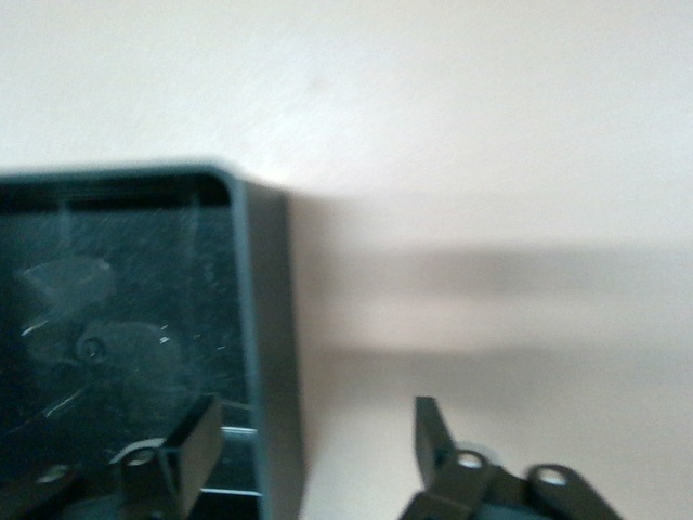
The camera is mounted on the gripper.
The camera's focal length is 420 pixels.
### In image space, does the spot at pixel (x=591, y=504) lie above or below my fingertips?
below

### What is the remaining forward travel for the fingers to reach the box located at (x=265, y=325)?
approximately 1.2in

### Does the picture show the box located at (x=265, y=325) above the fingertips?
yes

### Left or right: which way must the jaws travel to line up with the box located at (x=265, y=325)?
left

